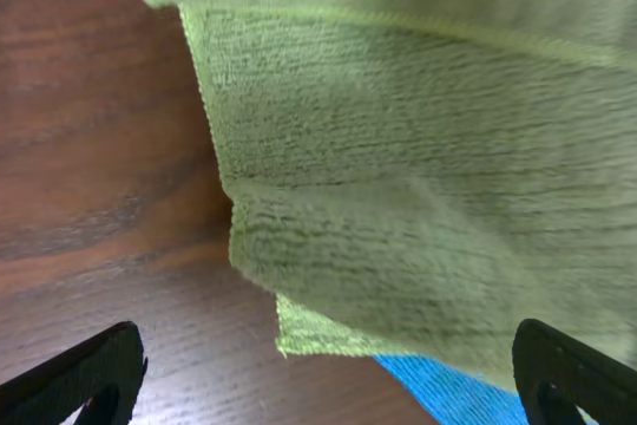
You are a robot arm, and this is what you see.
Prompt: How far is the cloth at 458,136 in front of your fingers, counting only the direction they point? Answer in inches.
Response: 2.2

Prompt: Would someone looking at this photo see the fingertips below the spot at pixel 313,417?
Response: no

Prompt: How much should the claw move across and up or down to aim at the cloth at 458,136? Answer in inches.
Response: right by 1.8 and up by 1.6

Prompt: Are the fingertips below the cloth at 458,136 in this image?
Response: yes

